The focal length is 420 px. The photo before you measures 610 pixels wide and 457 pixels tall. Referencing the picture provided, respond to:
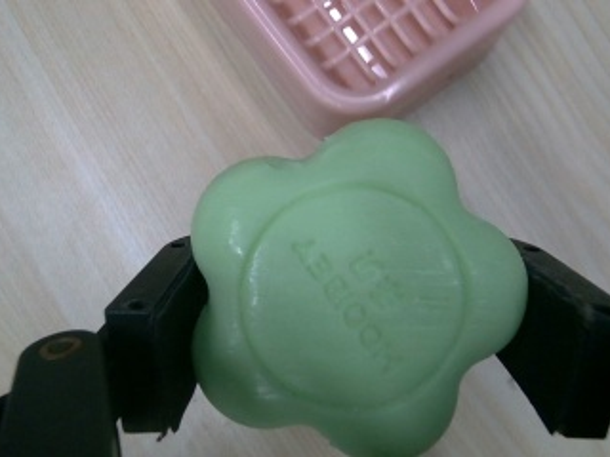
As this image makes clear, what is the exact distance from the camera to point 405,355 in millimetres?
70

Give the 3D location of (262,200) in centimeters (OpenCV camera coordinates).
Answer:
(-0.8, -0.5, 7.3)

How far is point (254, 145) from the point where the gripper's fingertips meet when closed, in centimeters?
6.5

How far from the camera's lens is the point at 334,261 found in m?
0.070

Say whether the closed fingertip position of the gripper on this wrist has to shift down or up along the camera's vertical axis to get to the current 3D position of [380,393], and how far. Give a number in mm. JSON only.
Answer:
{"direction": "down", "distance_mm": 22}

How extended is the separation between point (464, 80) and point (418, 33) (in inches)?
1.06

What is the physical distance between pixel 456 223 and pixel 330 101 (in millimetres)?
68

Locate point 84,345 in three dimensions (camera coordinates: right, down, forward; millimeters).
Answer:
(-34, 18, 64)

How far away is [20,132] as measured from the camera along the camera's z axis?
159mm

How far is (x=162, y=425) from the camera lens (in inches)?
2.74

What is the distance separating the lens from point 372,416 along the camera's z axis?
0.071 meters

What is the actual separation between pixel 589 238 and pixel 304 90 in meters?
0.121

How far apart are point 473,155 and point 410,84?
4.6 cm

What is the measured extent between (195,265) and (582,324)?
0.067m

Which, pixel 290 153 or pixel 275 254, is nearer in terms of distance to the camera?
pixel 275 254

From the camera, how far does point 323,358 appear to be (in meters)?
0.071

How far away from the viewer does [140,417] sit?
0.227 feet

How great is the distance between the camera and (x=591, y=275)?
0.508 feet

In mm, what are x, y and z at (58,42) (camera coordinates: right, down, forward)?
(-96, -72, 160)

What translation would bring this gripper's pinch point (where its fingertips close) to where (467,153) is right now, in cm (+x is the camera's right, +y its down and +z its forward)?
(5.3, -3.5, 4.4)

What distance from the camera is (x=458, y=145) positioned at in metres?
0.157

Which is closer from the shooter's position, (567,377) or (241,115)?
(567,377)

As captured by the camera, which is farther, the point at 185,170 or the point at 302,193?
the point at 185,170

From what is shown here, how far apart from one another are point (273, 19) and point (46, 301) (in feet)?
0.431

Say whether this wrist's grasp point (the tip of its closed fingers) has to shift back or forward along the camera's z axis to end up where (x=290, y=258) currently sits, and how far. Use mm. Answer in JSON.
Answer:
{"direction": "back", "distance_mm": 42}
